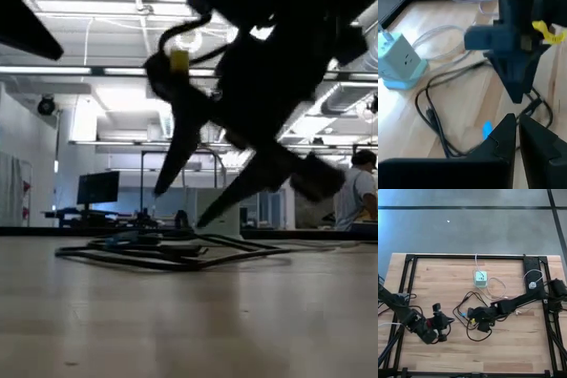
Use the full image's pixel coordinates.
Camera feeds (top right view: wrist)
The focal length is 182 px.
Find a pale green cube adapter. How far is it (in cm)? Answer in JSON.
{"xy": [395, 60], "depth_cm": 32.3}
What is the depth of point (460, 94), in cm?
33.5
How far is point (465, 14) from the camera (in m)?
0.495
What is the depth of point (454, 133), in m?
0.290
